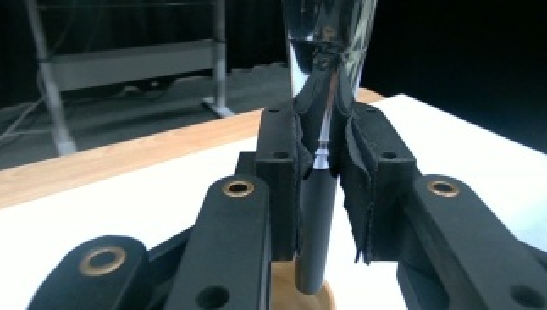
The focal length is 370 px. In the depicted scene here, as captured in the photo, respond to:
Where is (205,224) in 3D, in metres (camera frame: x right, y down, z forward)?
(-0.012, 0.012, 0.067)

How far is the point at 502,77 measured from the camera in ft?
3.079

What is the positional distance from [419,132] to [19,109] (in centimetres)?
196.5

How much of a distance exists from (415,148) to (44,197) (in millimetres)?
424

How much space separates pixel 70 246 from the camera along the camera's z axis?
0.998 ft

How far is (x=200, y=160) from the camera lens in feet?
1.387

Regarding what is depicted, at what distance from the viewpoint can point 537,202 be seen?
39.2 centimetres

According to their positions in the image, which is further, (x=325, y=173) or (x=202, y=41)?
(x=202, y=41)

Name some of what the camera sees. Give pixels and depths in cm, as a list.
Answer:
- brush (314, 224): 11.3 cm

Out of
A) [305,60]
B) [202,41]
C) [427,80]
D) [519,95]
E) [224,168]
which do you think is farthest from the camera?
[202,41]

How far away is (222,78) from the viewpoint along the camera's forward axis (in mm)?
1902

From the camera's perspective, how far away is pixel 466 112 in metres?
1.053

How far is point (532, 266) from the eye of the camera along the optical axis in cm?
5.4

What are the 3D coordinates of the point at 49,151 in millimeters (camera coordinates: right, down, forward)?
(-949, -15, 1613)

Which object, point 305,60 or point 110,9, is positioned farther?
point 110,9

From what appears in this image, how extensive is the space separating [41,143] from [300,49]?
1883 mm

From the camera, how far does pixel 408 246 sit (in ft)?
0.268

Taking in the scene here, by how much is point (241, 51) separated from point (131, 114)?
2.885 ft
